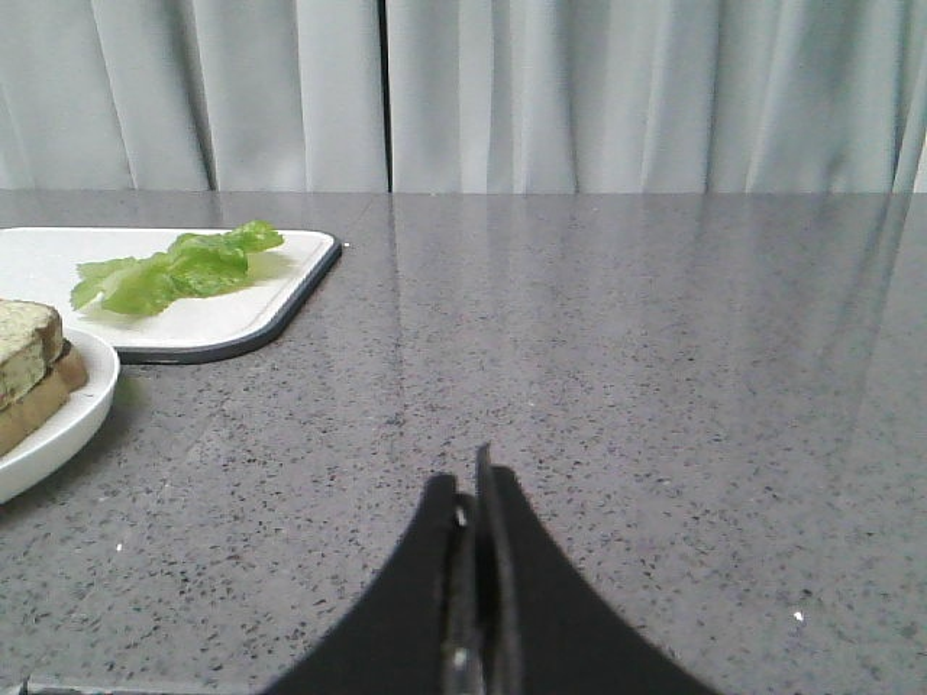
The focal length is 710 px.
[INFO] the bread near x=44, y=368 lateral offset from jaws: 19.0 cm left
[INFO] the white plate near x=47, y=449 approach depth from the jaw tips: 14.1 cm
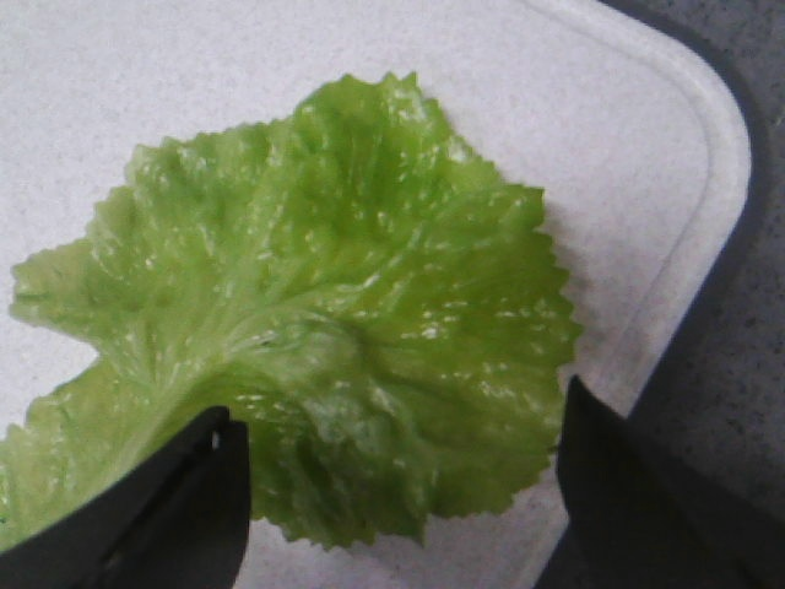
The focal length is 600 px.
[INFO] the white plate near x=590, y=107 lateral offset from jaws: 5.0 cm right
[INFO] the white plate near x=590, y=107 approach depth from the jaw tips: 7.0 cm
